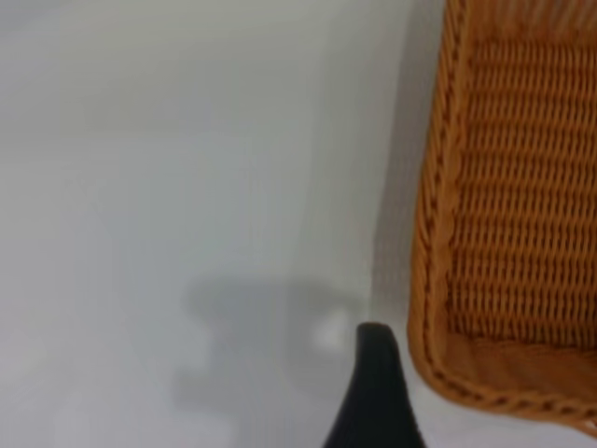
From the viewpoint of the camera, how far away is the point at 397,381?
0.331ft

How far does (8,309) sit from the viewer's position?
40.2 cm

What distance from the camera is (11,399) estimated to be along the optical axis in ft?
1.288

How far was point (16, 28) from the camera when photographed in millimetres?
431

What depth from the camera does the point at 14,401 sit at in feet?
1.286

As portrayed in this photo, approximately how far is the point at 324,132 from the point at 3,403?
0.290 m

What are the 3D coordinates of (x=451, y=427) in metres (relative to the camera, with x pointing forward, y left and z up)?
(0.394, -0.101, -0.134)

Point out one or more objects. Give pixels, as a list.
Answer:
- brown basket (522, 216)

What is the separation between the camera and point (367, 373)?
103 millimetres

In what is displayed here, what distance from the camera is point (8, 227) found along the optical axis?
1.346 feet

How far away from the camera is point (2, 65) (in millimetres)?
427

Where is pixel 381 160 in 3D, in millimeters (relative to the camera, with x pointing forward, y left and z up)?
(408, -54, 51)
